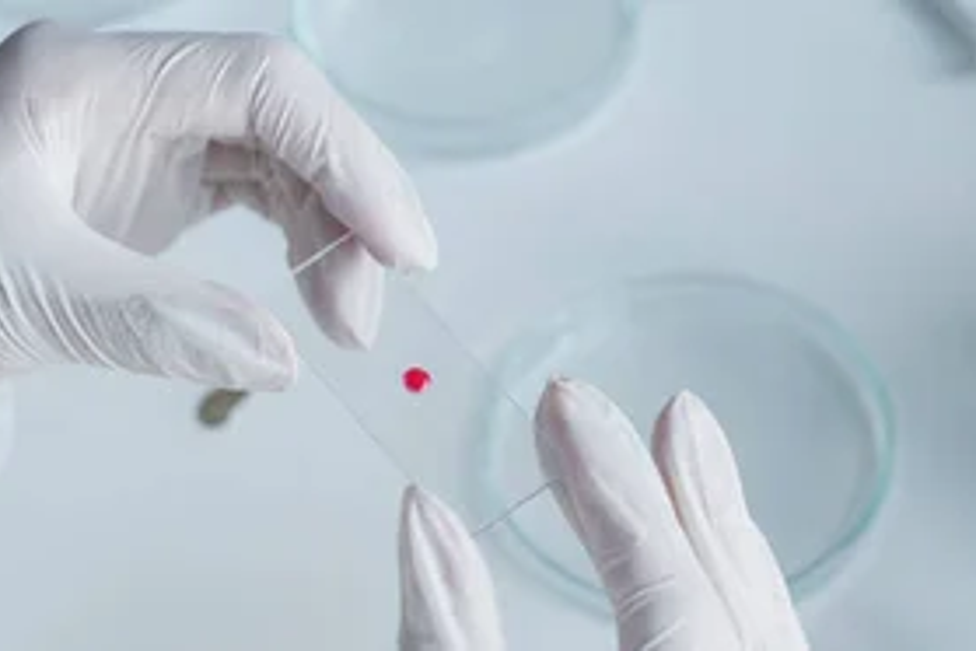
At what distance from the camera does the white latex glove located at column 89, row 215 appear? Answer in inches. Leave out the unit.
30.6
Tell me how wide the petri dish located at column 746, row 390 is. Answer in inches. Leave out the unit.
3.9
